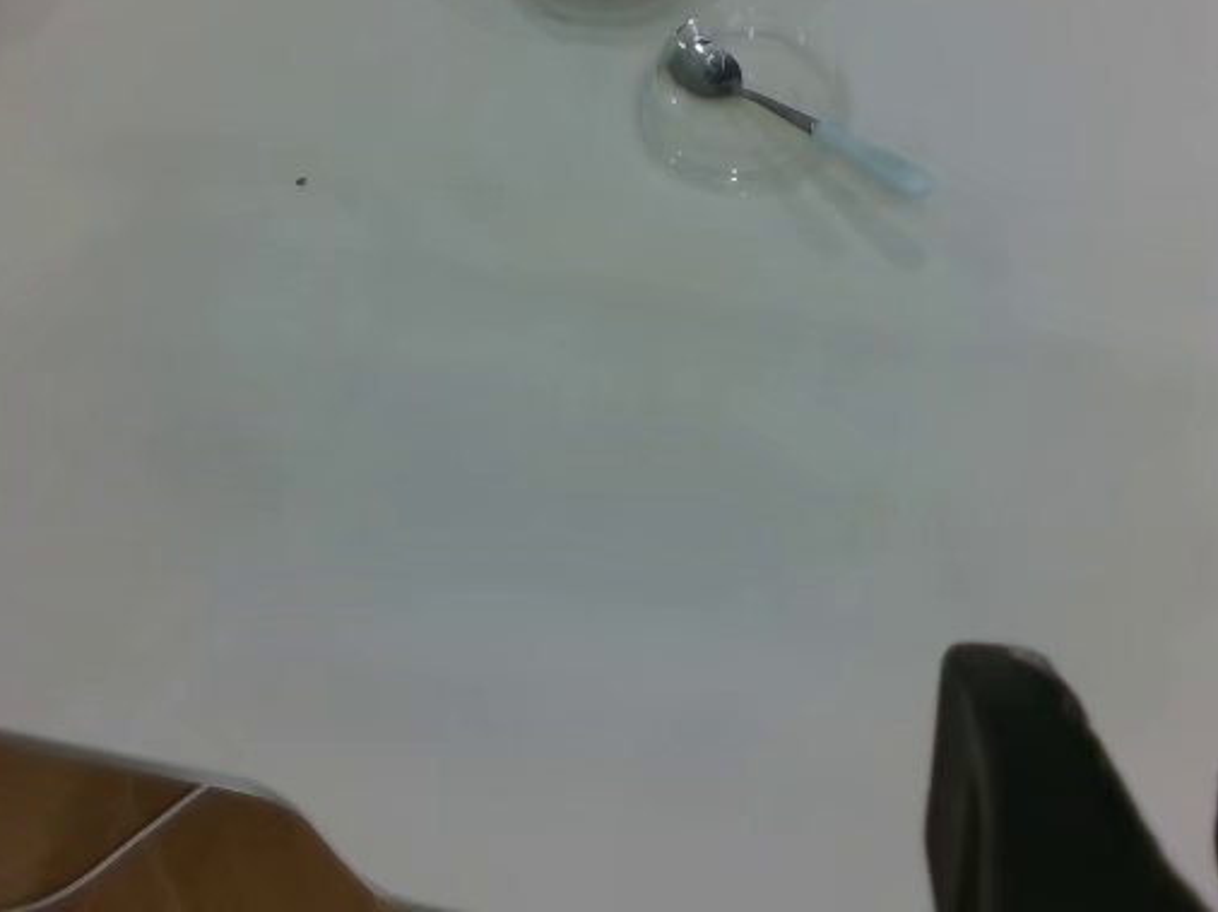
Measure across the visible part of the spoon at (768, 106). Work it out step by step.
Actual size: about 11.7 cm
Edges: (671, 43), (907, 196)
Size in pixels = sqrt((907 - 671)^2 + (196 - 43)^2) = 281 px
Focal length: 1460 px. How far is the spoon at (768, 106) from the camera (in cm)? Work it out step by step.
Distance from the camera = focal length * actual size / size in pixels = 1460 * 11.7 / 281 = 60.8 cm
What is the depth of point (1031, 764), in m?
0.101
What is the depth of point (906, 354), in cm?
52.7
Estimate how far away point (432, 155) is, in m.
0.594
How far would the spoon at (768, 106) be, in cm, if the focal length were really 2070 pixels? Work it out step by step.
Distance from the camera = focal length * actual size / size in pixels = 2070 * 11.7 / 281 = 86.2 cm
